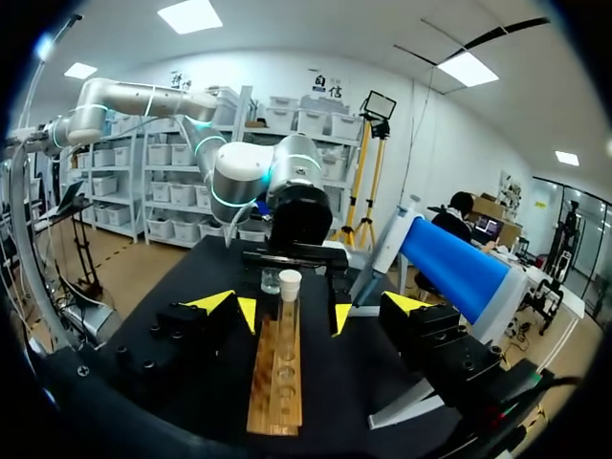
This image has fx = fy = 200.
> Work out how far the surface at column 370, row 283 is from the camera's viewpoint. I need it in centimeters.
35 cm
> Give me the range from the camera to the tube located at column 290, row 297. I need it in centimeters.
18 cm
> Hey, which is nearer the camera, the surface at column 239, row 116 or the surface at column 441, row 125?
the surface at column 239, row 116
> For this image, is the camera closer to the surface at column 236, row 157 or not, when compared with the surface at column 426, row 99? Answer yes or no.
yes
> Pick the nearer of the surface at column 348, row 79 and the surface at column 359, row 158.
the surface at column 359, row 158
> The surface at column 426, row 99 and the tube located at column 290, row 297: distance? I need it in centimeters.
313 cm
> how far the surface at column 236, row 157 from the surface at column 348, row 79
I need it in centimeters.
248 cm
